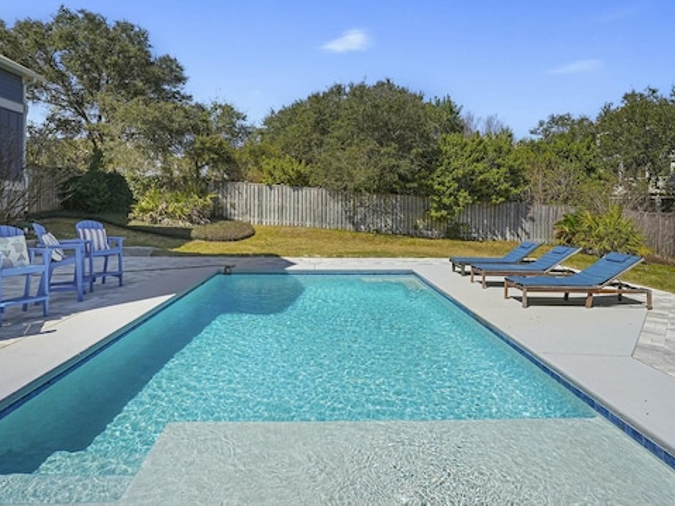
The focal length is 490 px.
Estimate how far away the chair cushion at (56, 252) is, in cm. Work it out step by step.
Opposite edges: (45, 233), (61, 261)
True size ≈ 40.1 cm
Size in pixels = √((61 - 45)² + (261 - 233)²) = 32 px
Depth = focal length × true size / size in pixels = 490 × 40.1 / 32 = 614.0 cm
